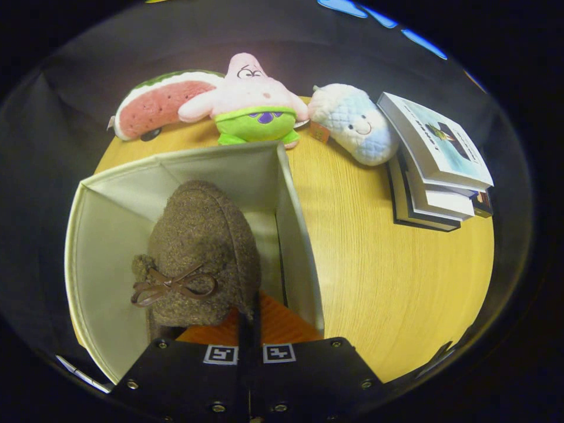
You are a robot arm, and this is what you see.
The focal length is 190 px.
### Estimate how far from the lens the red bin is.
I don't see a red bin.

### Give the pixel coordinates of the watermelon-slice plush.
x=158, y=106

### How far back from the lens is the pink starfish plush?
23.6 cm.

### Depth estimate for the round wooden table at x=387, y=270, please.
27.1 cm.

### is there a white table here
Nope.

### In this photo, does the pale quilted plush lie less than 10 cm from the point the shot was taken from?
Nope.

